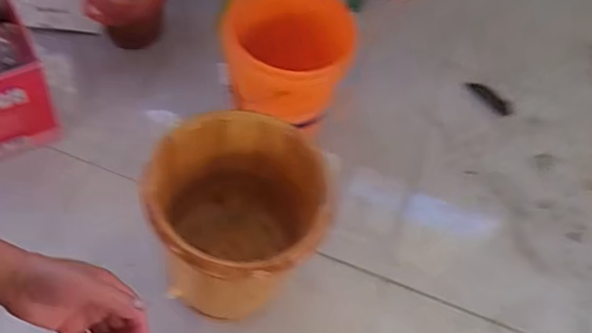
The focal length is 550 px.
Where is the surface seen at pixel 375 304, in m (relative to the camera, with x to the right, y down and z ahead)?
(0.186, 0.329, 1.304)

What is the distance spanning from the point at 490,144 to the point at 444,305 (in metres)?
0.505

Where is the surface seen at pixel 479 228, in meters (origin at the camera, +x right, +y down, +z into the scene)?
(0.528, 0.183, 1.643)

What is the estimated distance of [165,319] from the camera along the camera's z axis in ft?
3.834

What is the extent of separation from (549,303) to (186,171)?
97.3 cm

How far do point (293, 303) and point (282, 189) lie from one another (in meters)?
0.303

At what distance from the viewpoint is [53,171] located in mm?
1401

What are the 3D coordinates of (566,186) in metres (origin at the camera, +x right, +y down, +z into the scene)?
(0.759, 0.062, 1.646)

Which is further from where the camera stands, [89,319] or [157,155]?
[157,155]

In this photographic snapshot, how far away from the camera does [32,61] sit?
1232 millimetres

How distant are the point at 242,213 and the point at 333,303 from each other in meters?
0.304

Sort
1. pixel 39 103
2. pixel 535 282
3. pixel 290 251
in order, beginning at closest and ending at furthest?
pixel 290 251 < pixel 39 103 < pixel 535 282

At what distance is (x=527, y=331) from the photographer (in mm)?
1374

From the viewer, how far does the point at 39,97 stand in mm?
1277

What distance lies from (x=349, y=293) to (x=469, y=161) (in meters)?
0.603

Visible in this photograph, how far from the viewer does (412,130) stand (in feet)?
6.005

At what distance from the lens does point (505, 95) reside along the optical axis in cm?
170.0

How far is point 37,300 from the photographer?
0.430 meters

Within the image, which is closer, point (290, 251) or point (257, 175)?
point (290, 251)

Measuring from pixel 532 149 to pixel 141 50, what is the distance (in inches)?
47.46

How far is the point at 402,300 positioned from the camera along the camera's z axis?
4.404 feet

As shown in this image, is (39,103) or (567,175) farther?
(567,175)

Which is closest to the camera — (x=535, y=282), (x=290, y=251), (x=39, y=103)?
(x=290, y=251)
